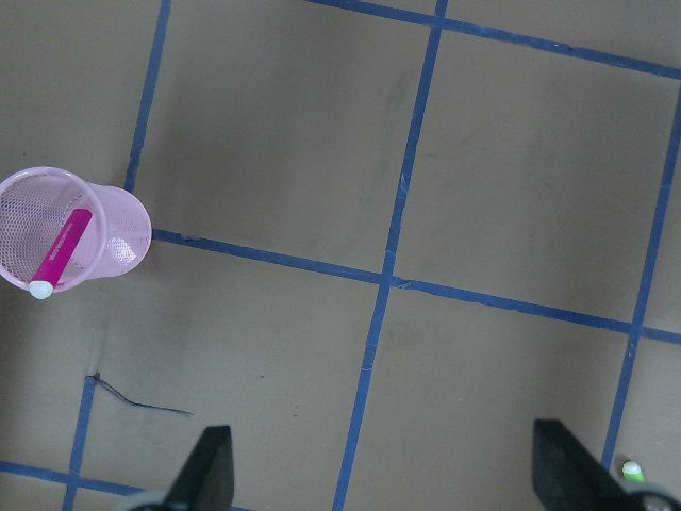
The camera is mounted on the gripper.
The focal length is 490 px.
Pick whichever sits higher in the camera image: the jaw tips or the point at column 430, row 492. the jaw tips
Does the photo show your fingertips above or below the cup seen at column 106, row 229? below
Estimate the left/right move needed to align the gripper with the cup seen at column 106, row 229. left: 18 cm
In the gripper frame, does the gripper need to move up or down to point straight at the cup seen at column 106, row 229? up
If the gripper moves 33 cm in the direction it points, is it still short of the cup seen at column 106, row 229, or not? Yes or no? no
